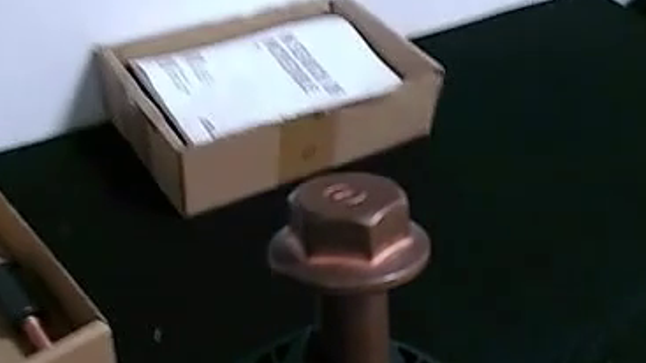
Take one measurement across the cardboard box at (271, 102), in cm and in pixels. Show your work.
Physical size ≈ 19.0 cm
Edges: (126, 136), (436, 64)
Apparent size = √((436 − 126)² + (136 − 64)²) = 318 px
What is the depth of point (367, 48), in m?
0.514
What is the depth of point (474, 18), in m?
0.646
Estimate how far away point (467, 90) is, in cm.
56.8
